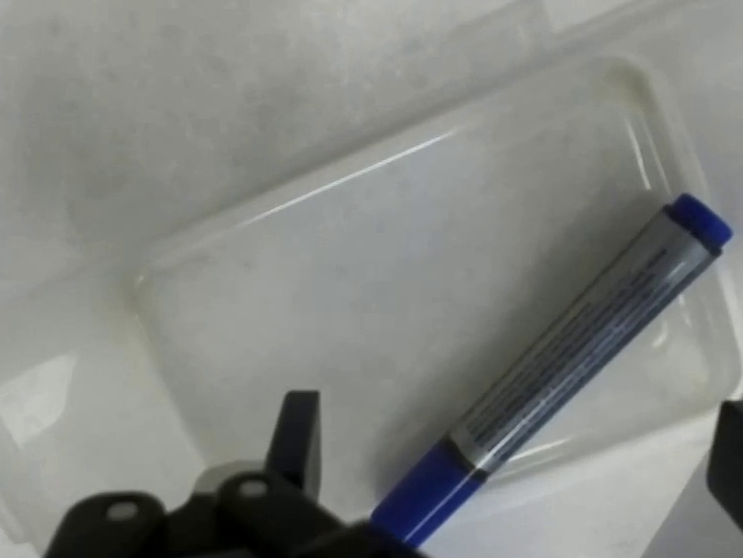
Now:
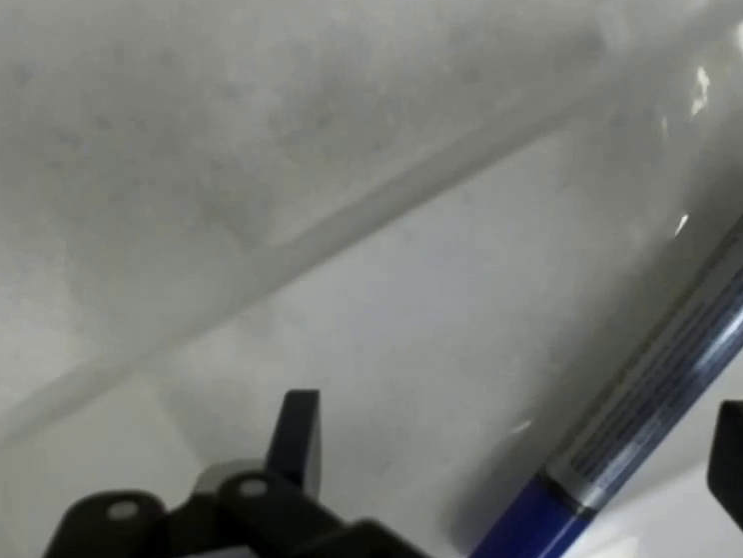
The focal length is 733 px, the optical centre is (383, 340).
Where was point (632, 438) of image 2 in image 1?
[520, 412]
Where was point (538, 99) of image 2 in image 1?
[474, 108]
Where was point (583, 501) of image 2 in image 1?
[476, 463]
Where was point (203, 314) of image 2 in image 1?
[172, 248]
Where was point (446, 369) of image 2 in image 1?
[371, 329]
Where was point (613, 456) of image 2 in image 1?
[503, 426]
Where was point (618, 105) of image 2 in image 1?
[542, 123]
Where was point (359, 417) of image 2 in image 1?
[291, 359]
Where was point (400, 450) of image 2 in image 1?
[324, 394]
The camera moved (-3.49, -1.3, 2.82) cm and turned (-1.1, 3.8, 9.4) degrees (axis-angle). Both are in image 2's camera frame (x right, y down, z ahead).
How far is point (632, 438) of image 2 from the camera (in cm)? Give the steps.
Same point in image 1: (520, 412)
Lens distortion: small
With the camera's turn undone = (520, 412) rotated by (1.1, -3.8, -9.4) degrees = (479, 378)
Shift in x = 479 - 632 = -153 px
Pixels from centre = 479 - 383 = 96 px
Depth = (focal length * move right - pixels from centre * move ahead) / shift = (733 * (-3.49) - 96 * 2.82) / (-153) = (-2558.17 - 270.72) / (-153) = -2828.89 / (-153) = 18.5 cm
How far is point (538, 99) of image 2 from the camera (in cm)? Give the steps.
Same point in image 1: (474, 108)
Lens distortion: small
With the camera's turn undone = (474, 108) rotated by (1.1, -3.8, -9.4) degrees = (385, 86)
Shift in x = 385 - 538 = -153 px
Pixels from centre = 385 - 383 = 2 px
Depth = (focal length * move right - pixels from centre * move ahead) / shift = (733 * (-3.49) - 2 * 2.82) / (-153) = (-2558.17 - 5.64) / (-153) = -2563.81 / (-153) = 16.8 cm
